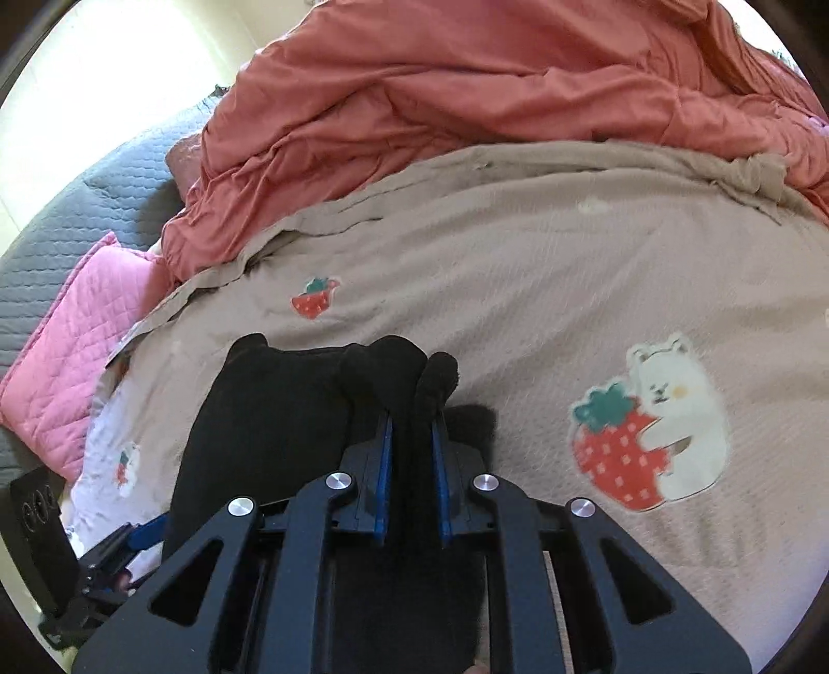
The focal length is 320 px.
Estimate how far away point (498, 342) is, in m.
0.197
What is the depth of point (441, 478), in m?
0.079
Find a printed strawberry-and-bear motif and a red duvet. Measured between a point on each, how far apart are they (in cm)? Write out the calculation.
Printed strawberry-and-bear motif: pixel (315, 300), depth ≈ 29.8 cm
Red duvet: pixel (375, 87), depth ≈ 32.5 cm
Difference across the image ≈ 30.4 cm
Depth difference = 32.5 − 29.8 = 2.7 cm
Total distance = √(difference across the image² + depth difference²) = √(30.4² + 2.7²) = 30.5 cm
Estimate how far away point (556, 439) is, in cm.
14.6
